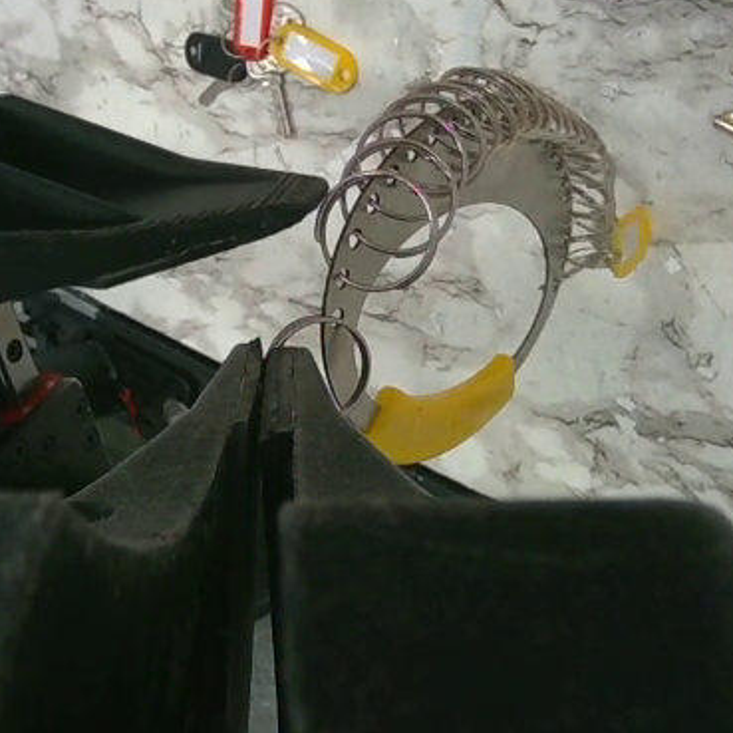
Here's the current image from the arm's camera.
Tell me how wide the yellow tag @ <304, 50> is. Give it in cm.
It's about 2.3 centimeters across.
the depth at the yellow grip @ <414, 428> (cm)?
19.2 centimeters, roughly.
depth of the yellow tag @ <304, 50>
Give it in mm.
It's roughly 381 millimeters from the lens.
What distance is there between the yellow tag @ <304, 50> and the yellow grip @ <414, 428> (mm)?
The distance is about 239 millimeters.
